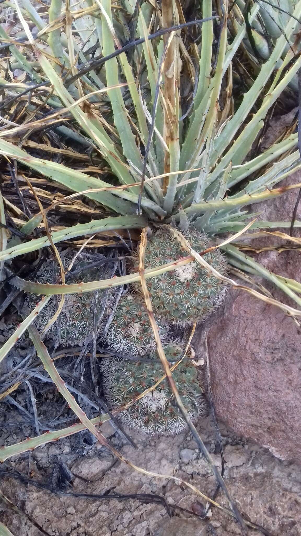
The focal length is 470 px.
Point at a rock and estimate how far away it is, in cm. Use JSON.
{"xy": [91, 468], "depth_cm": 43.1}
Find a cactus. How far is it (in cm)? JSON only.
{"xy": [156, 400], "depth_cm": 42.6}
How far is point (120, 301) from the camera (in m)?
0.432
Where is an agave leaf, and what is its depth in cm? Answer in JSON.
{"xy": [94, 284], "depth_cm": 33.6}
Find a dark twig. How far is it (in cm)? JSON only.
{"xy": [215, 422], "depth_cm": 42.2}
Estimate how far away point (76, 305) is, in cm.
42.4
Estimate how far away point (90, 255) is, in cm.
42.6
